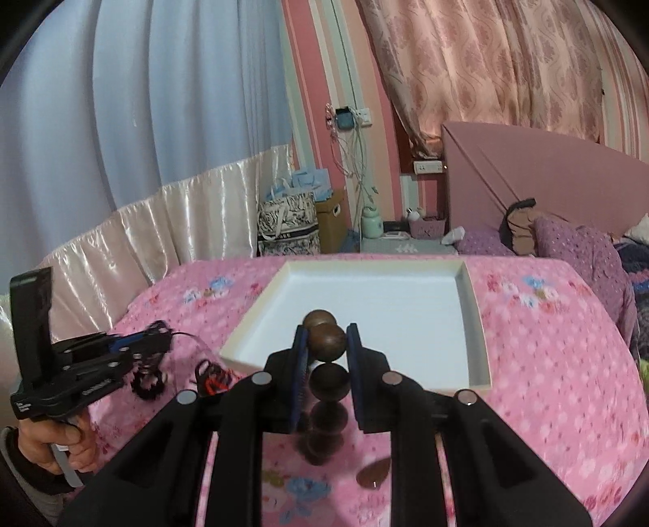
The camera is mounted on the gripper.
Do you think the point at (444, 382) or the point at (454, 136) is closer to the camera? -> The point at (444, 382)
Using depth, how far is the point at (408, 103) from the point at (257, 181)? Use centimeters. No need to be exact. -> 76 centimeters
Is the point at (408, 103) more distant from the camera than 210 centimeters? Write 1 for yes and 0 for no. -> 0
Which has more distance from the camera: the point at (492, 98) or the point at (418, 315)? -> The point at (492, 98)
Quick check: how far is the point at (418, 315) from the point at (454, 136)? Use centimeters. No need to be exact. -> 98 centimeters
